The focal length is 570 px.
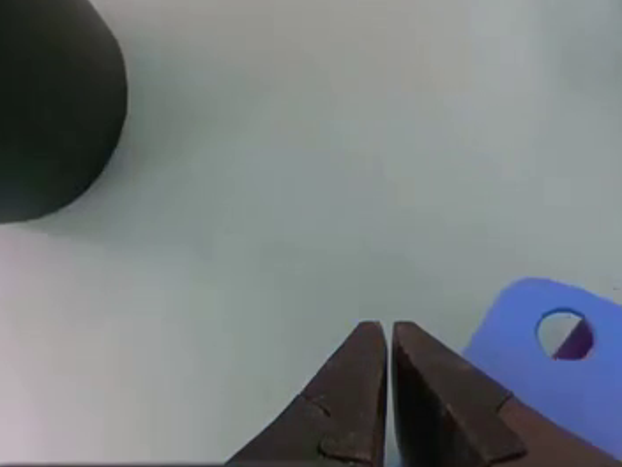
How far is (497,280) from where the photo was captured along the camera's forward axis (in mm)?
154

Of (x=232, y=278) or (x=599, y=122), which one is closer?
(x=599, y=122)

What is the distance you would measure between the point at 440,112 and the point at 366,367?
3.91 inches

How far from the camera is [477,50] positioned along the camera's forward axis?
0.16 metres

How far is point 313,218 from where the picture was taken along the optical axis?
0.548 ft

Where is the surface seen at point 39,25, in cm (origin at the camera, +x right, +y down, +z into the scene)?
(-6.2, -4.8, 13.4)

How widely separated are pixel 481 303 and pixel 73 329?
0.12 m

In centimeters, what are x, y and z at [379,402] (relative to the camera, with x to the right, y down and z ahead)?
(0.9, 2.2, 7.4)

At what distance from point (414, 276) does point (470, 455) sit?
100 mm

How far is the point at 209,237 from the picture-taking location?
174 millimetres

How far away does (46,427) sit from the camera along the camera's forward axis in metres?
0.18

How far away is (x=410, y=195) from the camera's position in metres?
0.16

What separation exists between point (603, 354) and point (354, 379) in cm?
5.0

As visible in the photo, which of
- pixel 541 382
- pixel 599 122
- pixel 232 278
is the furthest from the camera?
pixel 232 278

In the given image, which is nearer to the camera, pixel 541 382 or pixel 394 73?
pixel 541 382

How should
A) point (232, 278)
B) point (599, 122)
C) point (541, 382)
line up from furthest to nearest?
1. point (232, 278)
2. point (599, 122)
3. point (541, 382)

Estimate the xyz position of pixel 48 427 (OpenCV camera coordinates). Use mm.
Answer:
(-82, 61, 182)

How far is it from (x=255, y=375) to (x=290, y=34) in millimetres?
102

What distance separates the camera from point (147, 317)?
0.18 m

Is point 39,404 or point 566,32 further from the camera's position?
point 39,404

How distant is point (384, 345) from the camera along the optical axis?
92mm

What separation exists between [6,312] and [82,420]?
0.04 metres

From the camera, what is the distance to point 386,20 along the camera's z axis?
0.17 meters
